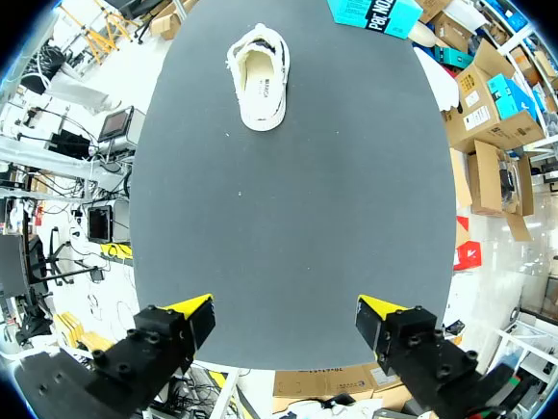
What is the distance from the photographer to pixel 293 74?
1.136 ft

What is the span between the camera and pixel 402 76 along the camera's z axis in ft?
1.115

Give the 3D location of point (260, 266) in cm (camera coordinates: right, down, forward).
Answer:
(-3.1, 9.3, 32.3)

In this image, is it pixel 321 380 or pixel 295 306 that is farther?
pixel 321 380

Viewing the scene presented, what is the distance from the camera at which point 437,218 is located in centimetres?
31.5

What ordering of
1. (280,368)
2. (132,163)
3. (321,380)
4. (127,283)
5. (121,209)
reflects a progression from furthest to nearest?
(127,283) > (132,163) > (121,209) > (321,380) > (280,368)

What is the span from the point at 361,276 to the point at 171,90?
1.820ft

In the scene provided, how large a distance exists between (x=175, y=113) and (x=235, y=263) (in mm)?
330

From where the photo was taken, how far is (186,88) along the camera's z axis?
1.171 ft

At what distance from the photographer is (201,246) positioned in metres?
0.329

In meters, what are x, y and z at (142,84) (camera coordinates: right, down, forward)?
(-1.217, -1.144, 1.245)

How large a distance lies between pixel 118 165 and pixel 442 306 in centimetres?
161.6

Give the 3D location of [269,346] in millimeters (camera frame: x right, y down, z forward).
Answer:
(-18, 250, 311)

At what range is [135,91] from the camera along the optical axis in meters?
1.244

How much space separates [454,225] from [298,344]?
0.404 meters

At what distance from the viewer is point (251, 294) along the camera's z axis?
320 millimetres

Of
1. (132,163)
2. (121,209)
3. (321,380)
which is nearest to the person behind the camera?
(321,380)

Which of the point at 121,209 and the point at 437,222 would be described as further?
the point at 121,209

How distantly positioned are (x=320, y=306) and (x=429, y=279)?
0.234 m

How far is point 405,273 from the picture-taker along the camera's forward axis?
311mm

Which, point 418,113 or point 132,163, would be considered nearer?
point 418,113

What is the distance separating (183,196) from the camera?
0.337 m

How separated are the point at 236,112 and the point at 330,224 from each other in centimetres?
26.6
